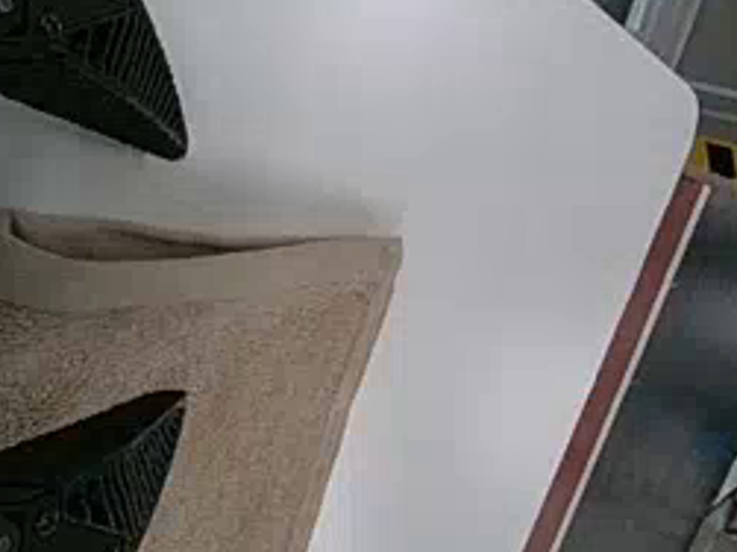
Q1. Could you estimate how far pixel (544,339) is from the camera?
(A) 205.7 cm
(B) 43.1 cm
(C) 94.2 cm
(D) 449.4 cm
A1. B

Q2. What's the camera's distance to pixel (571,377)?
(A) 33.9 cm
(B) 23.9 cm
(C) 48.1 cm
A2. C

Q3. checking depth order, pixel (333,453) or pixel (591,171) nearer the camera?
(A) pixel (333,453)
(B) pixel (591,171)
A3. A

